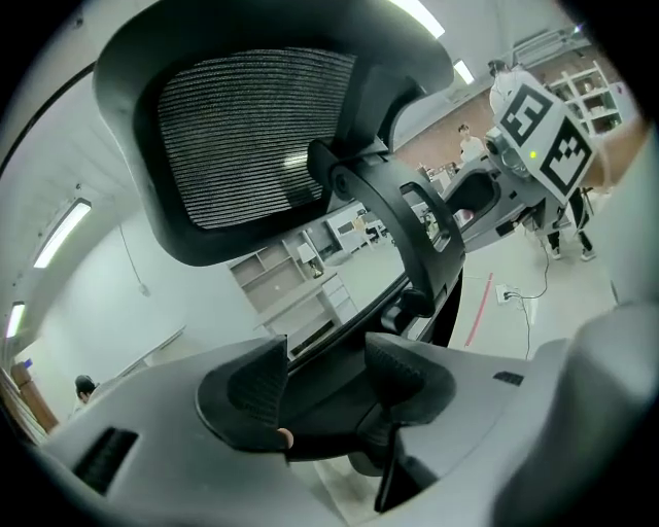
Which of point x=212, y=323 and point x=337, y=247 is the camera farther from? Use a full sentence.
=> Between point x=212, y=323 and point x=337, y=247, the one lying at greater depth is point x=337, y=247.
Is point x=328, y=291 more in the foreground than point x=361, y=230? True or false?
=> true
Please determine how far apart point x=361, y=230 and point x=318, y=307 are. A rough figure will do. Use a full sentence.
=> The real-world distance between point x=361, y=230 and point x=318, y=307 is approximately 2.8 meters.
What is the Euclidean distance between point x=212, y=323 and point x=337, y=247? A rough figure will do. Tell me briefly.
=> The distance of point x=212, y=323 from point x=337, y=247 is about 4.4 meters.
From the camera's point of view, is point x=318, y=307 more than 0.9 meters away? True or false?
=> true
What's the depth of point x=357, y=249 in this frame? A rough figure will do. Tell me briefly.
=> The depth at point x=357, y=249 is 5.3 meters.
